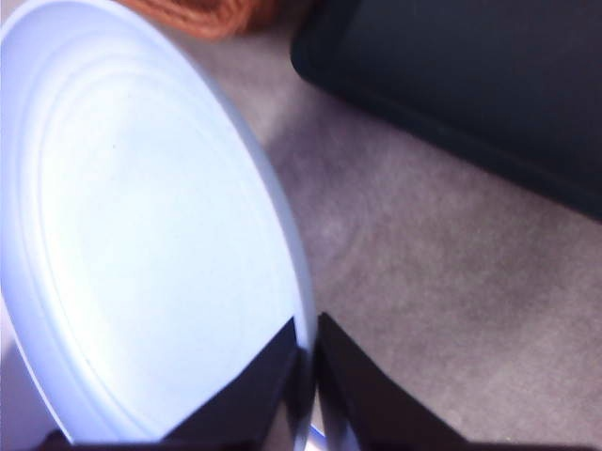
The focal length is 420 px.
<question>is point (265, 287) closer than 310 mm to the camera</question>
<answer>yes</answer>
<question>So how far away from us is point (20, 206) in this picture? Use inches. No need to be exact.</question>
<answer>8 in</answer>
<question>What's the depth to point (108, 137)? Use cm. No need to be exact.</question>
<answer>17 cm</answer>
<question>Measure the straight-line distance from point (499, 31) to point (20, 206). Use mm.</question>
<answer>280 mm</answer>
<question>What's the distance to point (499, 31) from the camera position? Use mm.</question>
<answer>253 mm</answer>
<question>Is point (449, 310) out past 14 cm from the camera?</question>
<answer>yes</answer>
